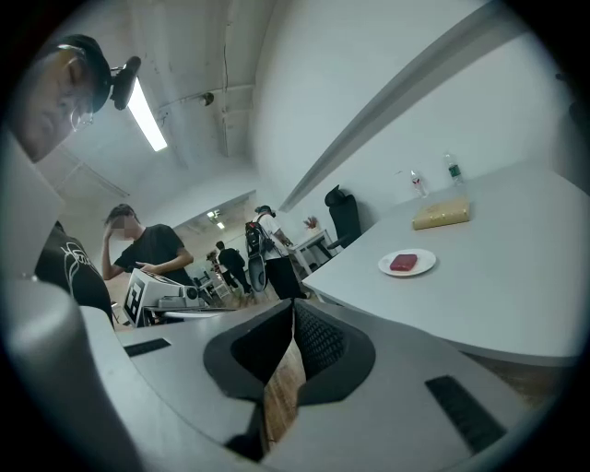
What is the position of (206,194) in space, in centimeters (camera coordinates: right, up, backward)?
(-178.1, 72.9, -241.8)

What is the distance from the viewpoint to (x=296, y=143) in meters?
1.429

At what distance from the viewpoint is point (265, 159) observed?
87.20 inches

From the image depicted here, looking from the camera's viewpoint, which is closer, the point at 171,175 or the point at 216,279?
the point at 171,175

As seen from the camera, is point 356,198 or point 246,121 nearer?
point 356,198

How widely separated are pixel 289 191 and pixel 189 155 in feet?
6.979

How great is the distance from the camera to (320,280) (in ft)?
1.830

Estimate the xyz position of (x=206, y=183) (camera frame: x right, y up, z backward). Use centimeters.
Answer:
(-182.1, 94.9, -244.2)

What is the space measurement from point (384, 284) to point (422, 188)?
0.867 m

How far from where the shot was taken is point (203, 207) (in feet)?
7.769

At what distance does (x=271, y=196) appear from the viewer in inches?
109.66

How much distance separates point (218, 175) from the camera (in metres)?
2.550

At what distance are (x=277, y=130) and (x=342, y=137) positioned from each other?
37.55 inches

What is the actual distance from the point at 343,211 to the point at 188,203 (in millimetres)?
2733

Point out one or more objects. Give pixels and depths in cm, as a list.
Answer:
- meat (403, 264): 31.7 cm

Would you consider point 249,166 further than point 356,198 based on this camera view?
Yes

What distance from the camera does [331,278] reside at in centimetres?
52.3

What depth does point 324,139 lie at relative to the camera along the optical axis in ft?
3.677
